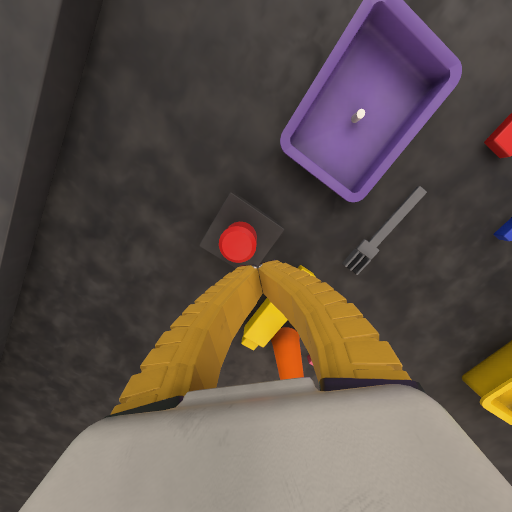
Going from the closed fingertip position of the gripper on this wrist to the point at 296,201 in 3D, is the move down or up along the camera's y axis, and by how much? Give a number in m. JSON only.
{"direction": "up", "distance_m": 0.102}

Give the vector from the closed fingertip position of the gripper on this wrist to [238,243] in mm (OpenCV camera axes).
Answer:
(-25, -35, 51)

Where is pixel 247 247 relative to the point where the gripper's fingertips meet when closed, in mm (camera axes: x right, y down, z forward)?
(-14, -30, 52)

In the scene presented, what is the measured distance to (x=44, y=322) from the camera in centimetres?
36.0

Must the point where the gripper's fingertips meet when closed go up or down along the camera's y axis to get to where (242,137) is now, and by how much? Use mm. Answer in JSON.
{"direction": "up", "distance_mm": 183}

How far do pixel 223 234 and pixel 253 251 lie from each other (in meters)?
0.041

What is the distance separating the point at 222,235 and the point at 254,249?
0.137ft

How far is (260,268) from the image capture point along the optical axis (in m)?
0.154

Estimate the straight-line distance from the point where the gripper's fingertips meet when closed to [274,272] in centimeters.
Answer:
3.3

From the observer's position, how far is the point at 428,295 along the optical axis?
12.68 inches

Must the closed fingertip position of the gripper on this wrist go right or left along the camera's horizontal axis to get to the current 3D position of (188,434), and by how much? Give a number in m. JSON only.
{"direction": "left", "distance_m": 0.018}

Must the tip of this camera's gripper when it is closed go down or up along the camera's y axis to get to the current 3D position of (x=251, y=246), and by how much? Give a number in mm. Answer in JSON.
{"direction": "up", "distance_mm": 31}

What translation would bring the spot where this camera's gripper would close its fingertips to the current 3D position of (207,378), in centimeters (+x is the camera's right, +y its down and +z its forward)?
(-2.5, 3.4, -8.6)

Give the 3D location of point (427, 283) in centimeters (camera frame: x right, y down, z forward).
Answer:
(29.3, 4.7, 31.5)

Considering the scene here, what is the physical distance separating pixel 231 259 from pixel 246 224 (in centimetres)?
5.2

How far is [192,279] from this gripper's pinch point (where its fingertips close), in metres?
0.195

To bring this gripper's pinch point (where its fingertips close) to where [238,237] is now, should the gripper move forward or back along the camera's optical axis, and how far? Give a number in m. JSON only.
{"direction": "forward", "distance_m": 0.049}

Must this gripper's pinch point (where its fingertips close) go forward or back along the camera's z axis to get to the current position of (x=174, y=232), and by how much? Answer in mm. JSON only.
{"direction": "forward", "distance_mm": 130}

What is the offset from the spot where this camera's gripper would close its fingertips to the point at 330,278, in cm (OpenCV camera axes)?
(12.4, 1.9, 14.9)

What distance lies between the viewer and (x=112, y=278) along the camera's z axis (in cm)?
32.6
